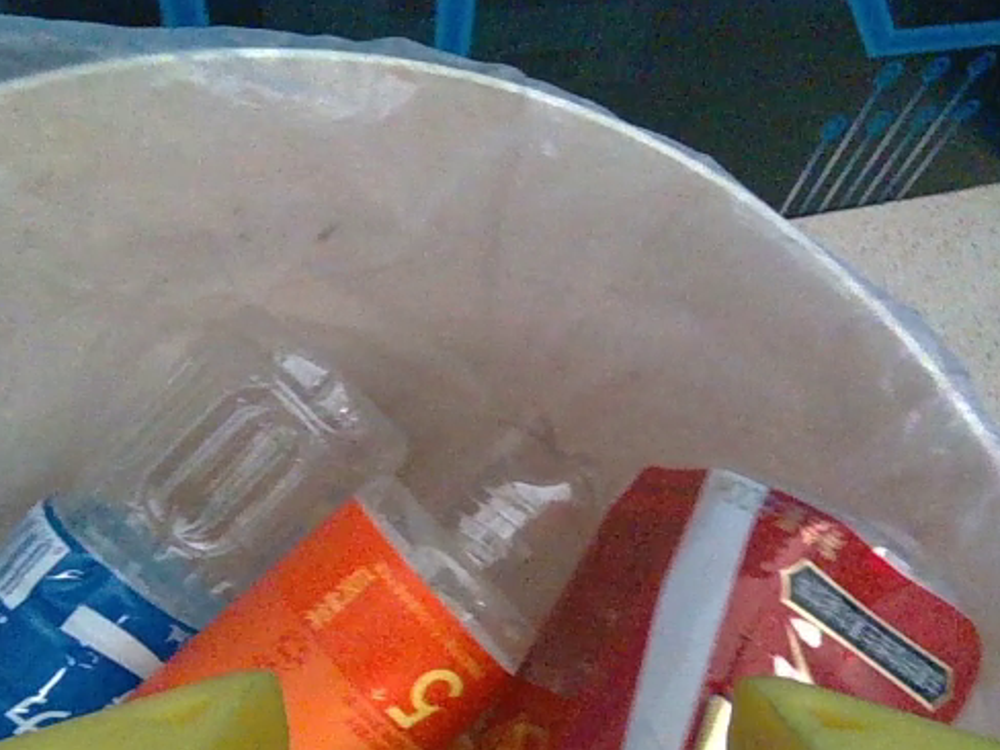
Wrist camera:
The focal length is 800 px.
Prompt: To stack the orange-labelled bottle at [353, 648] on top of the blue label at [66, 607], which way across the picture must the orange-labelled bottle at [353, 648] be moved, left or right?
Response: left

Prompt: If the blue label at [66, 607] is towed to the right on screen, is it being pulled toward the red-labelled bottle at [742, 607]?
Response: yes

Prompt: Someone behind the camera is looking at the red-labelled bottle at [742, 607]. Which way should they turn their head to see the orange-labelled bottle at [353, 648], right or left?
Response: left

